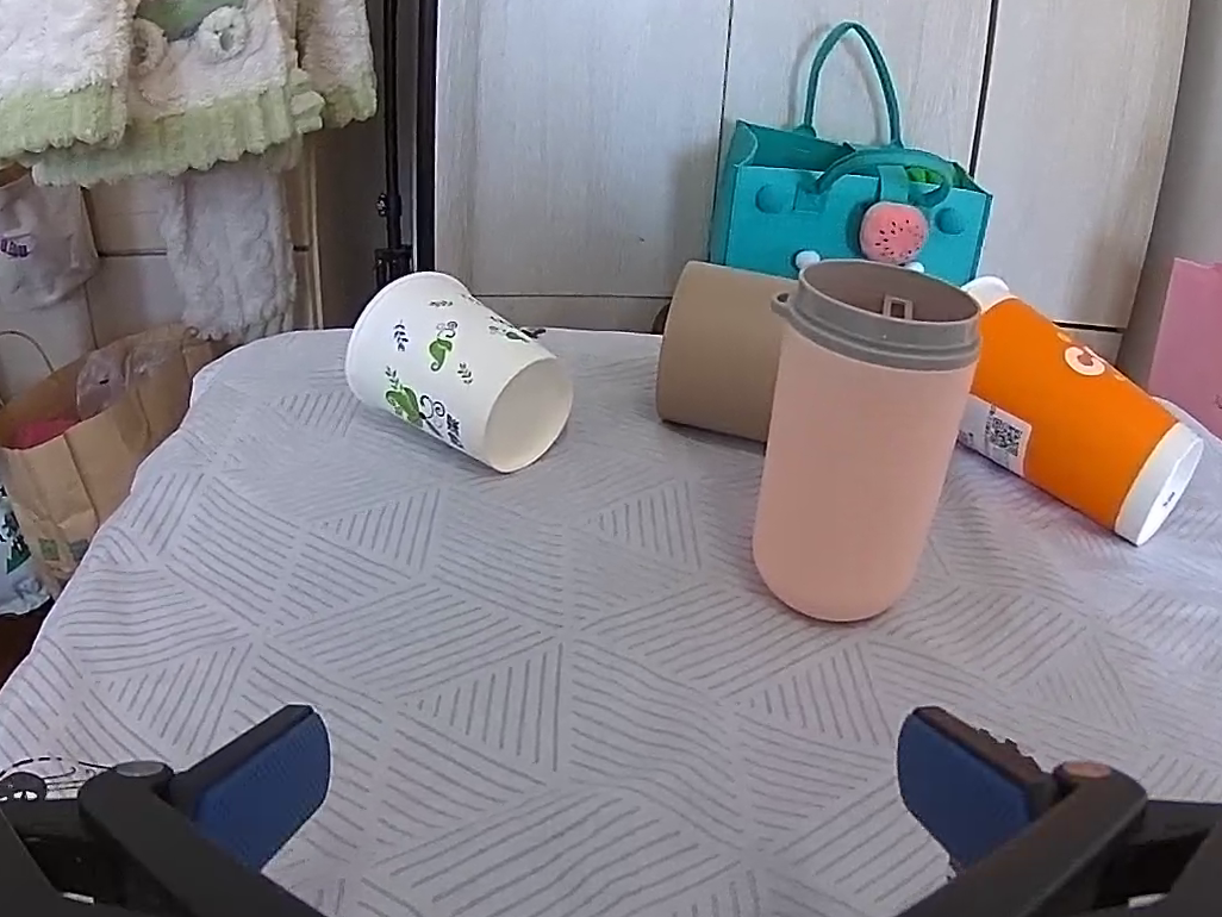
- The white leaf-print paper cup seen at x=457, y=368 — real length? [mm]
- I'd guess 101mm.
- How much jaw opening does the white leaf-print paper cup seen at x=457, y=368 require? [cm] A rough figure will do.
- Roughly 6cm.
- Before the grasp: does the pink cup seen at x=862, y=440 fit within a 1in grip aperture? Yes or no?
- no
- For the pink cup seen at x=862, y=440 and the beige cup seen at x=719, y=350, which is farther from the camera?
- The beige cup is the farther one.
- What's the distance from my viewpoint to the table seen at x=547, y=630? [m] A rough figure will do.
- The camera is 0.29m from the table seen at x=547, y=630.
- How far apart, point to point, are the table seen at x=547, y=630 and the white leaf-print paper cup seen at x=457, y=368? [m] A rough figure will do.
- Close to 0.12m.
